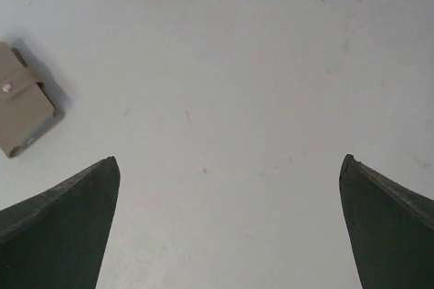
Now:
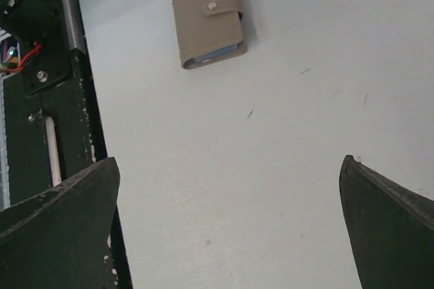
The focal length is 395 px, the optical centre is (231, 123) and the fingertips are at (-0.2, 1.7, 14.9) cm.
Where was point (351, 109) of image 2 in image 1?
[180, 131]
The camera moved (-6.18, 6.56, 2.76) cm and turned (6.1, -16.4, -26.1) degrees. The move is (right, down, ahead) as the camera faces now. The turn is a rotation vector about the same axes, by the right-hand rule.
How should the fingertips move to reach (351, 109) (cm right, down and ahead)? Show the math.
In image 1: (180, 131)
Lens distortion: small
Without the rotation = (180, 131) rotated by (-6.1, 16.4, 26.1) degrees = (282, 174)
Disparity in x = 282 − 351 = -69 px
Pixels from centre = 282 − 231 = 51 px
Depth = (focal length × move right − pixels from centre × move ahead) ÷ disparity = (395 × (-6.18) − 51 × 2.76) ÷ (-69) = (-2441.1 − 140.76) ÷ (-69) = -2581.86 ÷ (-69) = 37.4 cm
Right of the camera = (x − centre x) × depth ÷ focal length = (351 − 231) × 37.4 ÷ 395 = 11.4 cm
Down from the camera = (y − centre y) × depth ÷ focal length = (109 − 123) × 37.4 ÷ 395 = -1.3 cm
From the fingertips = (right, down, depth) − fingertips = (11.4, -1.3, 37.4) − (-0.2, 1.7, 14.9) = (11.6, -3.0, 22.5) cm
Between the fingers? no
